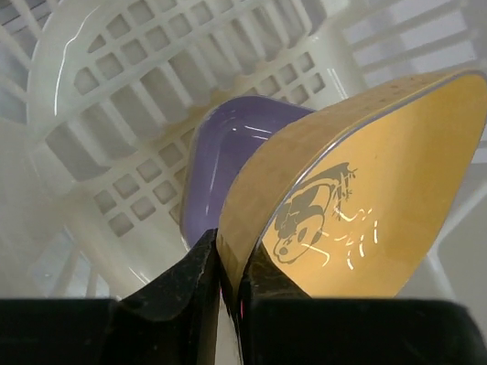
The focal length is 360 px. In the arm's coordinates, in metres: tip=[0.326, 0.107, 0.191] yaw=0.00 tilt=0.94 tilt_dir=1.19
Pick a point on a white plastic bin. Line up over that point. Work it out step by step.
White plastic bin: at (85, 96)
Where the gripper would land: (152, 214)
Offset right in the picture ~ -0.050 m
Offset up in the picture ~ 0.088 m
Picture right, in the arm's axes = (cos(yaw), sin(yaw)) = (cos(0.00), sin(0.00)) = (1.000, 0.000)
Picture up, in the arm's axes = (-sin(yaw), cos(yaw)) = (0.000, 1.000)
Move = offset right * picture right + offset up * picture up = -0.050 * (1.000, 0.000) + 0.088 * (0.000, 1.000) = (-0.050, 0.088) m
Goal = tip + move = (0.326, 0.107) + (-0.050, 0.088) = (0.276, 0.195) m
Length of the move = sqrt((-0.050)**2 + 0.088**2) = 0.101 m
Already lined up (within 0.02 m)? 0.101 >= 0.02, so no
